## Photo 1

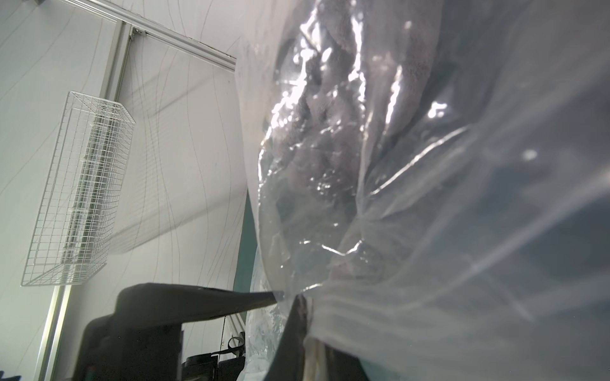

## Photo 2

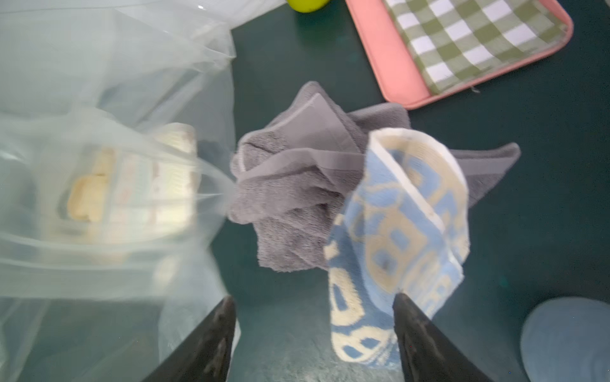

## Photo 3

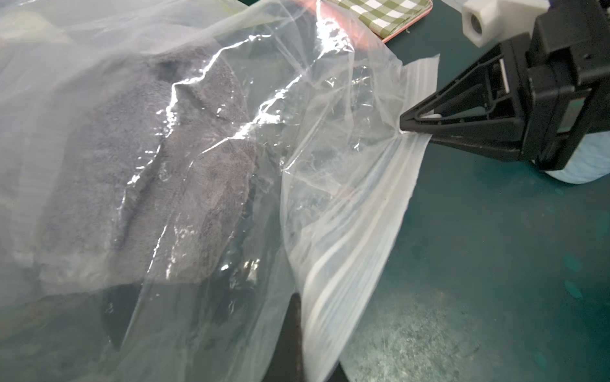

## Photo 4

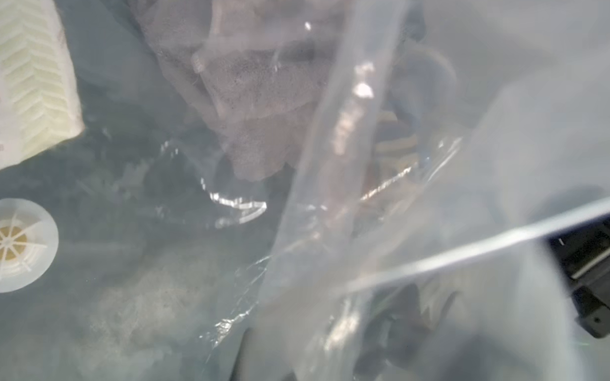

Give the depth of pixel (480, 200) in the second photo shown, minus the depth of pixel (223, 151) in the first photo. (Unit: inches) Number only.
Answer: -18.9
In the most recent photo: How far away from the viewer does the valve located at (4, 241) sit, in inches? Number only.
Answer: 7.7
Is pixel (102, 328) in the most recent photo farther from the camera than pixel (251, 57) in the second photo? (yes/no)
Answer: no
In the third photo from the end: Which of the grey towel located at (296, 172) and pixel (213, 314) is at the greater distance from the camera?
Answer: grey towel located at (296, 172)
